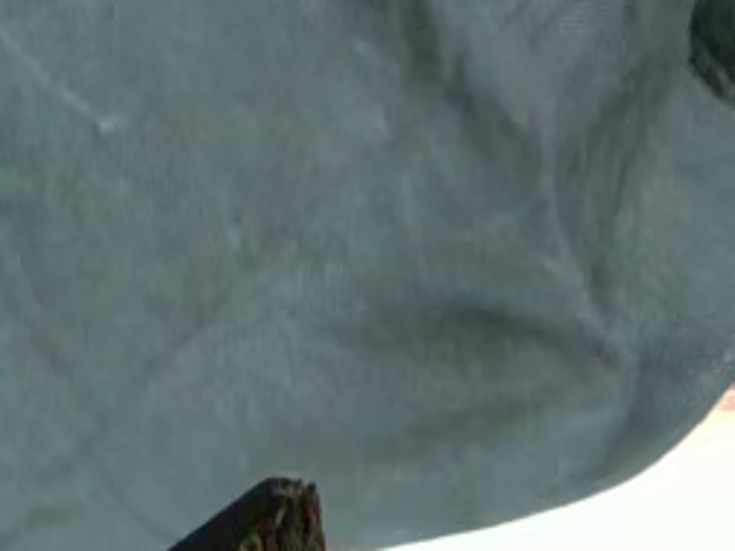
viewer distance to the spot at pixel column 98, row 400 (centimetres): 29.3
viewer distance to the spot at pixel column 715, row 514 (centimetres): 22.4
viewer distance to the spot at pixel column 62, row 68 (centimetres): 26.4
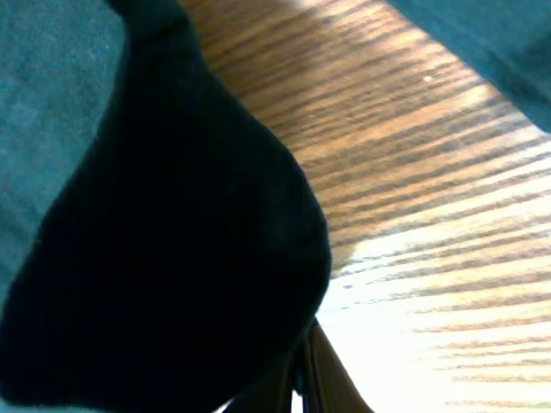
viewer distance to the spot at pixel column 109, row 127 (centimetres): 8.9
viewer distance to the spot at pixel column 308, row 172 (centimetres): 9.3
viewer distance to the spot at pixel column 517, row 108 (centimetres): 7.2
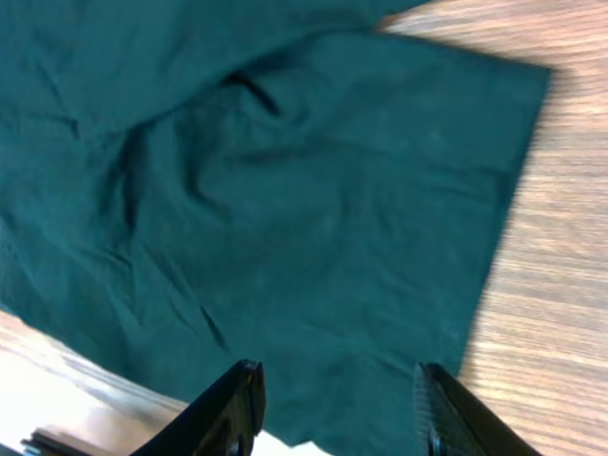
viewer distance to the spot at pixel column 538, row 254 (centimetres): 20.9
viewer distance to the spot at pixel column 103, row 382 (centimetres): 46.6
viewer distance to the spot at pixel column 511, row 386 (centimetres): 23.7
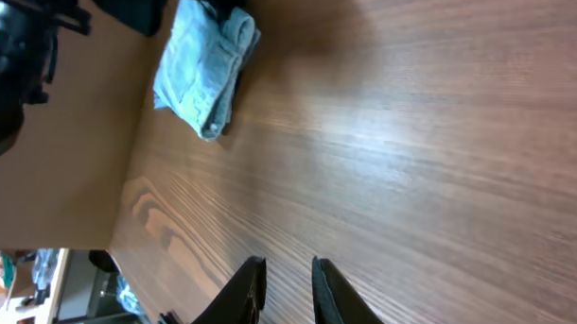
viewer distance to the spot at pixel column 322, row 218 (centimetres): 33.6
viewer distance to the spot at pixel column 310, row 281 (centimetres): 33.3
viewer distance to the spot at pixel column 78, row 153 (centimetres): 73.2
